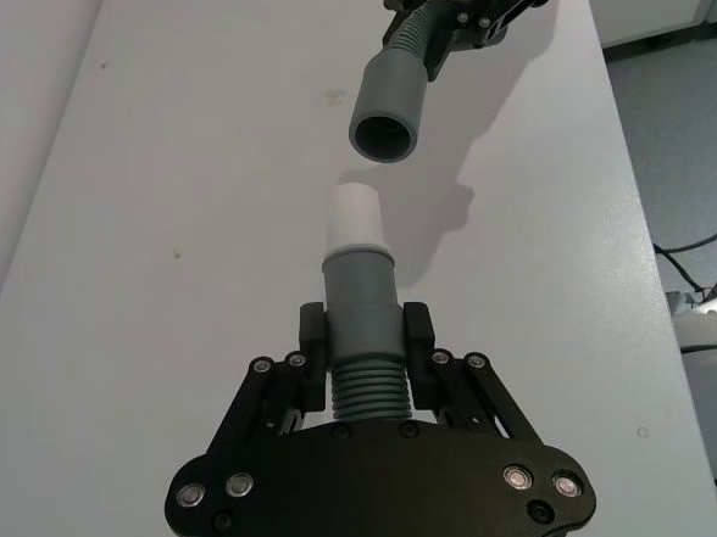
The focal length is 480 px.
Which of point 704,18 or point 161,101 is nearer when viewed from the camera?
point 161,101

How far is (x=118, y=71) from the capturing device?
52.3cm

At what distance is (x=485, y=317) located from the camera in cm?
31.3

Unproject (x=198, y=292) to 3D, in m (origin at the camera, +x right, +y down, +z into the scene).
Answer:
(-0.119, 0.018, 0.354)

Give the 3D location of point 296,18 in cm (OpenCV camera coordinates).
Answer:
(-6.8, -27.4, 52.0)

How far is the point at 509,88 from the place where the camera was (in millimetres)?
400

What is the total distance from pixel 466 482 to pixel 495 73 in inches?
15.30

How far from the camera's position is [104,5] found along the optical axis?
607mm

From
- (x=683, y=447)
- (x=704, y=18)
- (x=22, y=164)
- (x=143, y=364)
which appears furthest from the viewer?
(x=704, y=18)

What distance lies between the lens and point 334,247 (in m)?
0.161

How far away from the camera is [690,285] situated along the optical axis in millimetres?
1027

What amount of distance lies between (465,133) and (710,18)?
132.6 centimetres

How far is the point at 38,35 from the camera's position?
51.6 centimetres

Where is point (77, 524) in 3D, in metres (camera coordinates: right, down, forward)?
(-0.166, 0.151, 0.278)

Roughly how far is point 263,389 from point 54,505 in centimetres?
24.1

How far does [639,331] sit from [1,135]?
1.908 feet

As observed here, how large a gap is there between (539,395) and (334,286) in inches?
7.33

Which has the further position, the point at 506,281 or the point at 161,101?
the point at 161,101

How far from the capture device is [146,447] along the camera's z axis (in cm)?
29.7

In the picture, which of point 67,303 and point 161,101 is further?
point 161,101

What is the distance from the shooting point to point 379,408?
14.0 centimetres

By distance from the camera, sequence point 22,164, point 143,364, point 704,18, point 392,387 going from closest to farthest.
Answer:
point 392,387 < point 143,364 < point 22,164 < point 704,18

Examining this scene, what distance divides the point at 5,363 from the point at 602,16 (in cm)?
143.8
